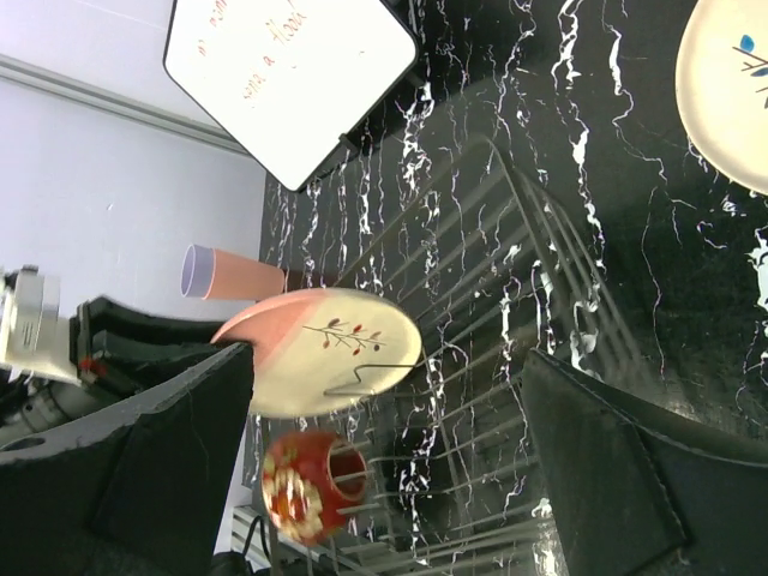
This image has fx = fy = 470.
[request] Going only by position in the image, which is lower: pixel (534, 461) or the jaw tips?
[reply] In the image, pixel (534, 461) appears lower than the jaw tips.
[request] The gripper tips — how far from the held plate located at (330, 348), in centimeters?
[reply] Around 30.6 centimeters, I'd say.
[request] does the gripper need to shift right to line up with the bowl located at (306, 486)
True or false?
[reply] False
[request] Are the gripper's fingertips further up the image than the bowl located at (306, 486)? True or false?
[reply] True.
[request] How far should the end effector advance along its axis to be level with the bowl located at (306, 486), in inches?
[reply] 2.5 inches or so.
